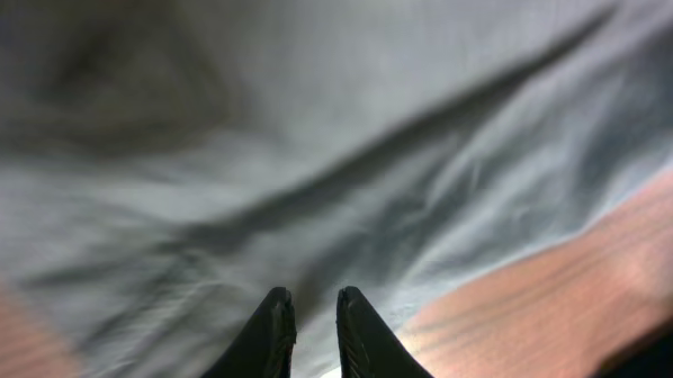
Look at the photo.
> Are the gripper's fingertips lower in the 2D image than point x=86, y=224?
Yes.
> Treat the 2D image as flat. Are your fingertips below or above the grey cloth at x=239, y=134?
The fingertips appear below the grey cloth at x=239, y=134 in the 2D image.
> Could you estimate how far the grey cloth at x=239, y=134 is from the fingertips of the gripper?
Distance is 9.2 centimetres.
